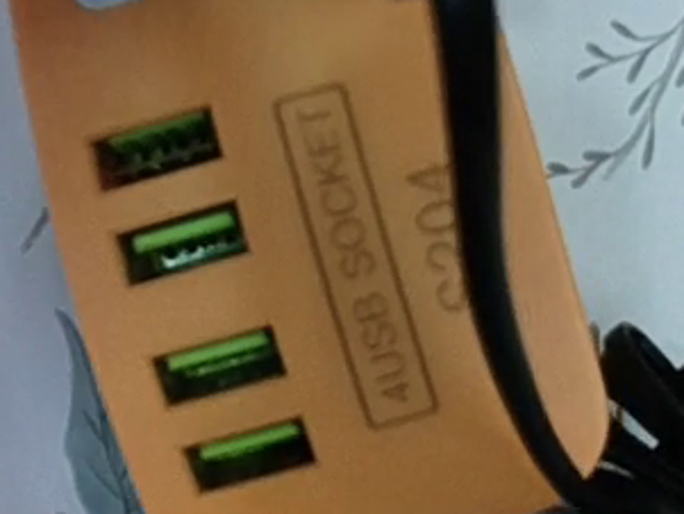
Where along the depth axis is point (601, 128), counting from the camera? Tell me briefly.
The camera is 10.4 cm from point (601, 128).

Please give distance of point (601, 128) from point (653, 117). Tell me briefly.
0.8 cm or so.

What's the camera's distance to point (219, 362)? Tell me briefly.
7.4 cm.

Is point (294, 469) less than 20 cm from the camera?
yes

Ranking point (653, 117) and point (219, 78) by distance from the camera, which comes out farther? Tell me briefly.
Point (653, 117) is further.

Estimate the camera's range to point (296, 244). Tell me briefly.
7.4 cm from the camera.

